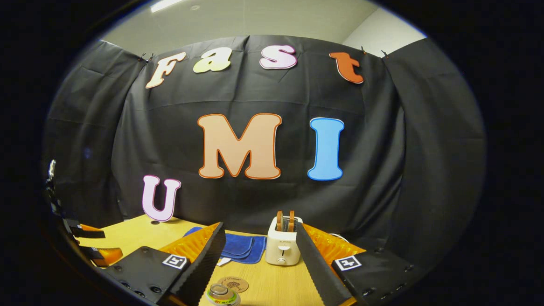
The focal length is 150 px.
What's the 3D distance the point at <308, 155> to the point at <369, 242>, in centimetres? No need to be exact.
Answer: roughly 64 centimetres
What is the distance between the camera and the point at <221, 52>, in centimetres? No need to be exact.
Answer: roughly 70 centimetres
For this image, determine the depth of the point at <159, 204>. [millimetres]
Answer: roughly 666 millimetres
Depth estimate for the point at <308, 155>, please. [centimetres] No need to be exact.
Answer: roughly 63 centimetres
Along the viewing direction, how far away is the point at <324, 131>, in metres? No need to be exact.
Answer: roughly 0.62 metres
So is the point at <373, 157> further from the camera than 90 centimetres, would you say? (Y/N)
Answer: N
